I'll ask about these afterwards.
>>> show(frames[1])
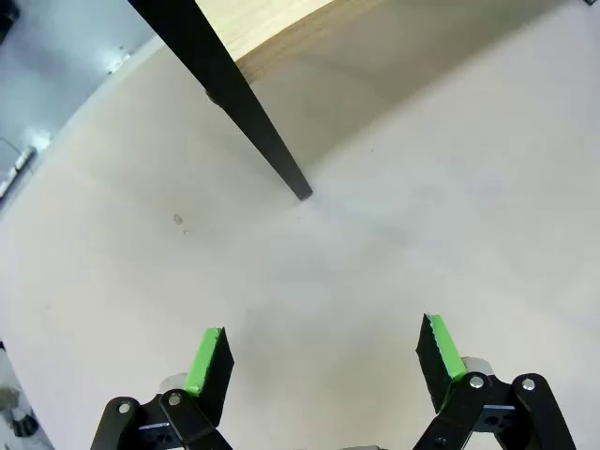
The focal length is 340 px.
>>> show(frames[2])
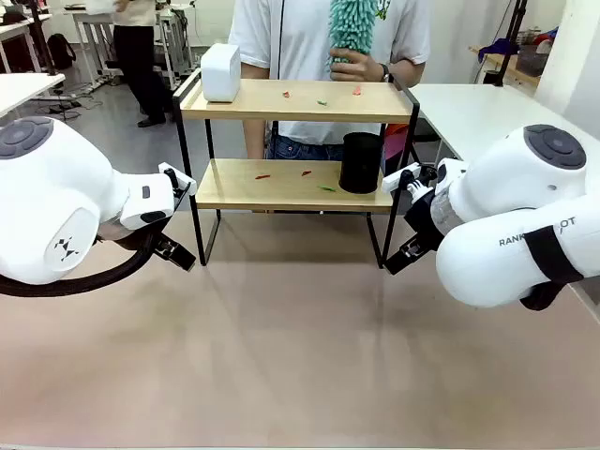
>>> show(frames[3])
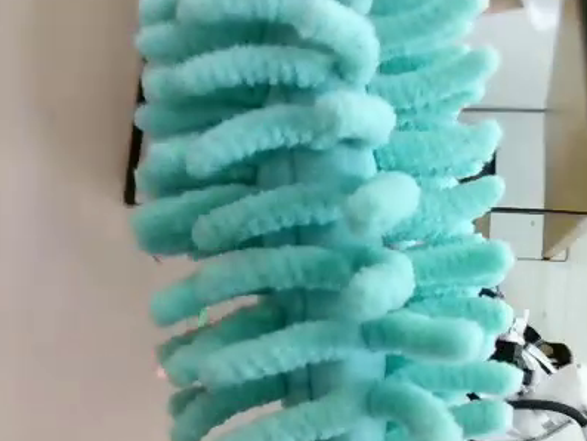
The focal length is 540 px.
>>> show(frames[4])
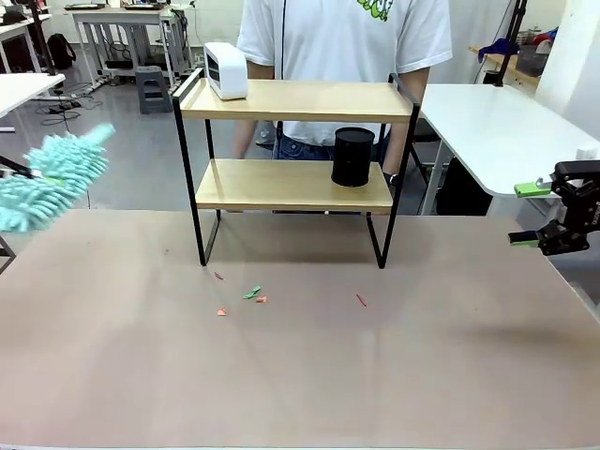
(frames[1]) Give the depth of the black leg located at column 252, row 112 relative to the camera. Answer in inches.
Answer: 4.4 inches.
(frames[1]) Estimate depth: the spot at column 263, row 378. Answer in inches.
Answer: 9.1 inches.
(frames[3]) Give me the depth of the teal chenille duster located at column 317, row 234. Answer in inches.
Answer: 3.7 inches.
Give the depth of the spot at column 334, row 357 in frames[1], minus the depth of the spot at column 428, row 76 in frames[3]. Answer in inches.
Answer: 5.0 inches.
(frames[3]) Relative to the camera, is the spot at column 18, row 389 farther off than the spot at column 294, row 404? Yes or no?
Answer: Yes.
